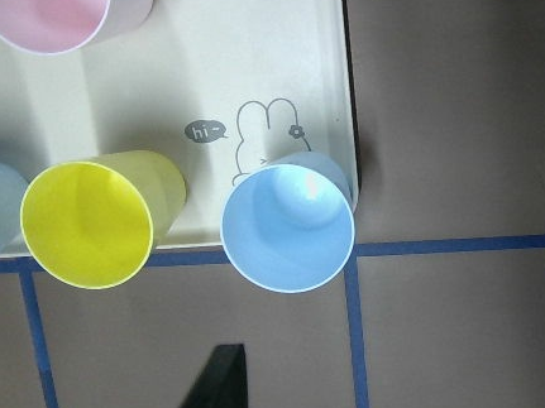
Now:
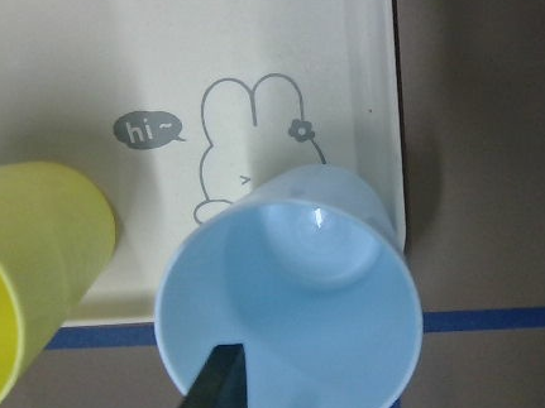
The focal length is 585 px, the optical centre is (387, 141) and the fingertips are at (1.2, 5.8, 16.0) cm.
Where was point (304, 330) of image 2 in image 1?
[299, 247]
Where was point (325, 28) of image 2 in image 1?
[309, 71]
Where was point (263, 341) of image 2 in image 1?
[276, 251]
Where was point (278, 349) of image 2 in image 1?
[285, 255]
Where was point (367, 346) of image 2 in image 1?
[332, 247]
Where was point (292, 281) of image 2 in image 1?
[292, 223]
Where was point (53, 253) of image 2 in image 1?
[161, 195]
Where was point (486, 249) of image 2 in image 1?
[409, 204]
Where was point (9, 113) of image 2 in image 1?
[123, 122]
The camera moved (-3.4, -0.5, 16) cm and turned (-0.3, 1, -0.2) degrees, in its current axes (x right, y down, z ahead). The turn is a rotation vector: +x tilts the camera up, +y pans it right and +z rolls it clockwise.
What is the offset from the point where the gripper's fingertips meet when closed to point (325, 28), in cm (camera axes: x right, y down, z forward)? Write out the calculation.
In image 1: (309, 71)
Lens distortion: small
With the camera's turn undone = (309, 71) rotated by (0.3, -1, 0.2) degrees = (299, 67)
Parallax in y = 67 - 28 = 39 px
Pixels from centre = 67 - 141 = -74 px
Depth = (focal length * move down - pixels from centre * move ahead) / parallax = (585 * (-0.5) - (-74) * 16) / 39 = (-292.5 - (-1184)) / 39 = 891.5 / 39 = 22.9 cm
Right of the camera = (x - centre x) * depth / focal length = (325 - 387) * 22.9 / 585 = -2.4 cm
Down from the camera = (y - centre y) * depth / focal length = (28 - 141) * 22.9 / 585 = -4.4 cm
Offset = (right, down, depth) - fingertips = (-2.4, -4.4, 22.9) - (1.2, 5.8, 16.0) = (-3.6, -10.2, 6.9) cm
Would the fingertips close on that exact spot? no
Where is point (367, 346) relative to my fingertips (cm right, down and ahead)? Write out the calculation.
In image 1: (332, 247)
Lens distortion: small
With the camera's turn undone = (332, 247) rotated by (0.3, -1, 0.2) degrees = (321, 244)
Parallax in y = 244 - 346 = -102 px
Pixels from centre = 244 - 141 = 103 px
Depth = (focal length * move down - pixels from centre * move ahead) / parallax = (585 * (-0.5) - 103 * 16) / (-102) = (-292.5 - 1648) / (-102) = -1940.5 / (-102) = 19.0 cm
Right of the camera = (x - centre x) * depth / focal length = (367 - 387) * 19.0 / 585 = -0.6 cm
Down from the camera = (y - centre y) * depth / focal length = (346 - 141) * 19.0 / 585 = 6.7 cm
Offset = (right, down, depth) - fingertips = (-0.6, 6.7, 19.0) - (1.2, 5.8, 16.0) = (-1.8, 0.9, 3.0) cm
Would the fingertips close on that exact spot? no
